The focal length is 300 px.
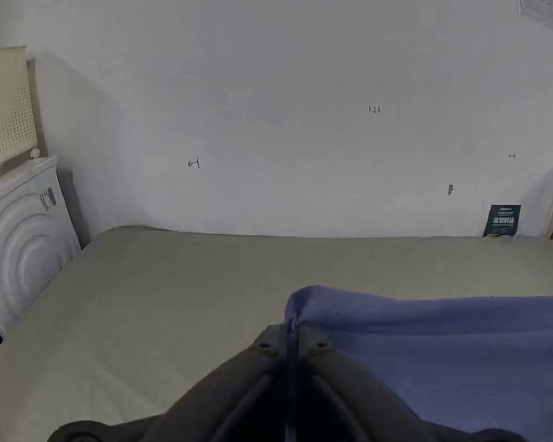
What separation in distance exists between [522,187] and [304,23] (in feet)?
3.54

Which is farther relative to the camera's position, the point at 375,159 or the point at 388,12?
the point at 375,159

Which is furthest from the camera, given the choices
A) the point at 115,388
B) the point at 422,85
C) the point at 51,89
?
the point at 51,89

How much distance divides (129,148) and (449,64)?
1.21 m

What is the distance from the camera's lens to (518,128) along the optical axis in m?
0.84

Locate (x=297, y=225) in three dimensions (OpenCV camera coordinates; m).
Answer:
(0.078, 0.016, 1.125)

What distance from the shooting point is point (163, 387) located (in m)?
0.54

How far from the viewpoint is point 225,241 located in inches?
42.49

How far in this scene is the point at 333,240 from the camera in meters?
1.06

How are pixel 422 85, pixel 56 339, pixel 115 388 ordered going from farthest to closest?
1. pixel 422 85
2. pixel 56 339
3. pixel 115 388

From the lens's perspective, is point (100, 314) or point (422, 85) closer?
point (100, 314)

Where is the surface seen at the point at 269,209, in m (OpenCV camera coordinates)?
(-0.025, -0.043, 1.106)

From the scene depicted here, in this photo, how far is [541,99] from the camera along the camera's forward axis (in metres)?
0.77

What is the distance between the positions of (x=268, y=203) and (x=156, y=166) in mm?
456

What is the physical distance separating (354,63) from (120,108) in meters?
0.87

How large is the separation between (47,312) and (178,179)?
67.0cm

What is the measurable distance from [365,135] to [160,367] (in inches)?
35.84

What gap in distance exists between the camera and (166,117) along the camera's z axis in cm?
98.1

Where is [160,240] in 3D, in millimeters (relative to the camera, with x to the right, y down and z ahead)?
(-443, 76, 1080)

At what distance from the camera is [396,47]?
31.13 inches

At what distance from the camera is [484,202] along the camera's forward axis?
3.281ft

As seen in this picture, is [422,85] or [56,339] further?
[422,85]

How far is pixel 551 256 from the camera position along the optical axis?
2.720 feet
